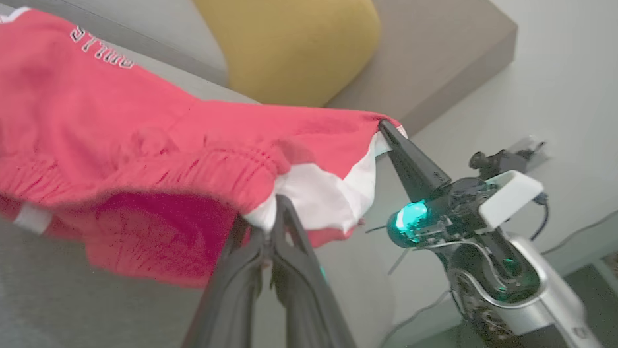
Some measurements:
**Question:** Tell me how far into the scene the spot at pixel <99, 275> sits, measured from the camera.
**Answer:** 20 cm

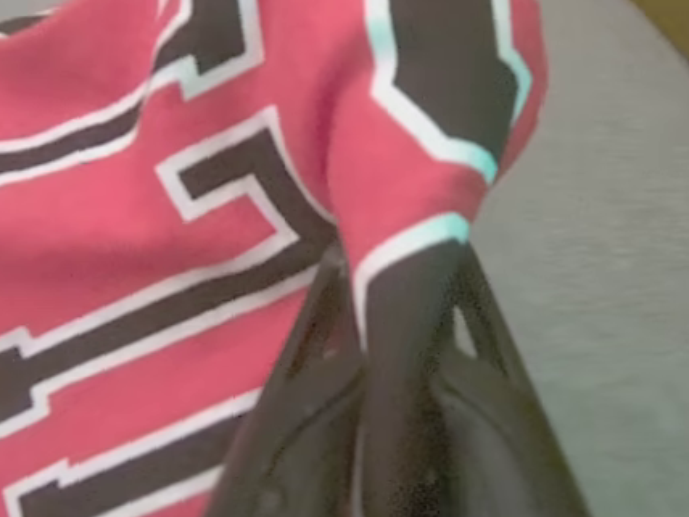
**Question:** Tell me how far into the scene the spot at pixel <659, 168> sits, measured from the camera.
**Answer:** 26 cm

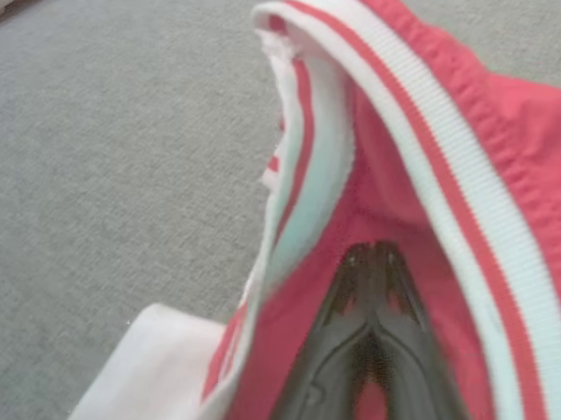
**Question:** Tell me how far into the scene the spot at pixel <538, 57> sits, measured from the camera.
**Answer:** 16 cm

